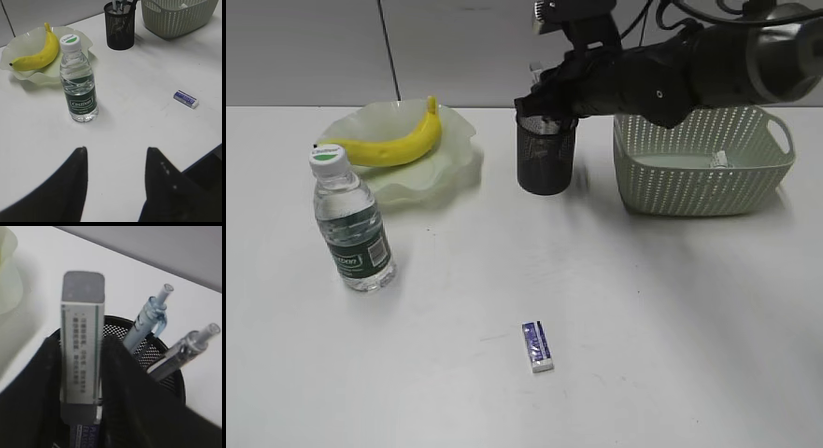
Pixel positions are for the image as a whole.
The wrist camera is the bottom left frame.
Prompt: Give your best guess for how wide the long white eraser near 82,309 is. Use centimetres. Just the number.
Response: 1.5

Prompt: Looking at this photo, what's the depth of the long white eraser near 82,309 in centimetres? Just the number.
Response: 10.6

